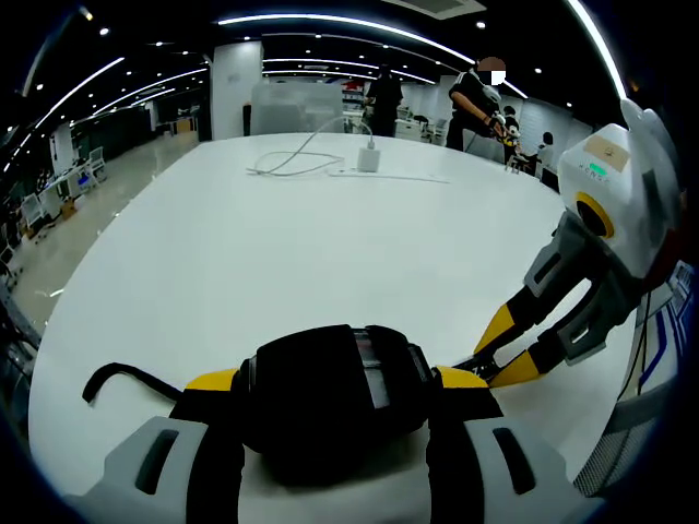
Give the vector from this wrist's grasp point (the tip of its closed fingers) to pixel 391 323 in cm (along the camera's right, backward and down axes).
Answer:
(3.6, -7.2, -1.0)

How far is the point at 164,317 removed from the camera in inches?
6.33

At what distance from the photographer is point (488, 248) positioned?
0.981ft

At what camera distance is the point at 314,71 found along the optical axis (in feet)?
14.438

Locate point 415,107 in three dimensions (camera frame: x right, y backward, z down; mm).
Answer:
(2023, -5186, -4464)

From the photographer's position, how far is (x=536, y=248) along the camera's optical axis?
329 mm

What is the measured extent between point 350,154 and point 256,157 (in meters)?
0.265

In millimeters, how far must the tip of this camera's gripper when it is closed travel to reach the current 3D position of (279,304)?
100

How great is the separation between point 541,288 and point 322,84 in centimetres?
120.6

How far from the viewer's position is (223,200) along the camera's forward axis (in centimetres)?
33.6

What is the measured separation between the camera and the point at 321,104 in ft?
3.018

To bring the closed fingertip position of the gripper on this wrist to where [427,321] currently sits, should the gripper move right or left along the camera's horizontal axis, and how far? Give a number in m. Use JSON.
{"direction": "right", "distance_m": 0.071}

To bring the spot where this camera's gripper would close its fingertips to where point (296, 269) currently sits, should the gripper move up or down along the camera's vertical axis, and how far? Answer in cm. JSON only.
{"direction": "up", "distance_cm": 5.5}

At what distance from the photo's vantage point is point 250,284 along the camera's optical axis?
0.673 ft

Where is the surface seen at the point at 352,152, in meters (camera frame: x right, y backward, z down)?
(0.025, -0.640, -0.342)

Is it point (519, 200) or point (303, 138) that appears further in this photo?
point (303, 138)

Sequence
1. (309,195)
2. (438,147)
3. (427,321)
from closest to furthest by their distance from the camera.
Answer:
(427,321), (309,195), (438,147)

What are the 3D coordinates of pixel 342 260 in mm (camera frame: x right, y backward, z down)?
(-2, -244, -6)

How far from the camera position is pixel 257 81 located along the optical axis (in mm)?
3554

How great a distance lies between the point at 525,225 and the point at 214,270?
59.5 centimetres

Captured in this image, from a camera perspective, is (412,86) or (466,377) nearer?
(466,377)

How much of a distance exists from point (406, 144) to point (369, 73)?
19.357ft

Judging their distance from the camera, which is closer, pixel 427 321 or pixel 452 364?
pixel 452 364

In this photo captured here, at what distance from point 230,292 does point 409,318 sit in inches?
6.40

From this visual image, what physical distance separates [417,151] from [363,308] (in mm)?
847

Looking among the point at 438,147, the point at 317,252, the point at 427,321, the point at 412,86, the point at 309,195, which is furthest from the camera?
the point at 412,86

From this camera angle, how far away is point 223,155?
0.579 meters
